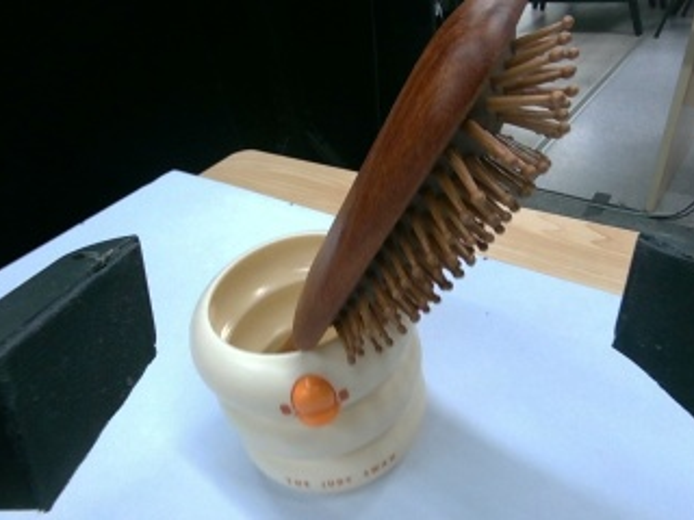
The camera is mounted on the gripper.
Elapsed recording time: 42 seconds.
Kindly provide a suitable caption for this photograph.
A wooden brush stands in a cream cup decorated with an orange beak.
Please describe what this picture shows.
A wooden hairbrush rests in a cream-coloured, ridged cup with an orange beak-like detail, standing on a pale surface between two black gripper fingers.
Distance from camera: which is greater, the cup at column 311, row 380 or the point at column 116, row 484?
the point at column 116, row 484
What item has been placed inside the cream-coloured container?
A wooden hairbrush is placed inside the cream-coloured container.
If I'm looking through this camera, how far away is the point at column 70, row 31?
98.8 centimeters
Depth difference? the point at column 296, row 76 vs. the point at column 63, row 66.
30.3 centimeters
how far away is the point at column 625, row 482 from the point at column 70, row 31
120.1 centimeters
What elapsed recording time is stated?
42 seconds
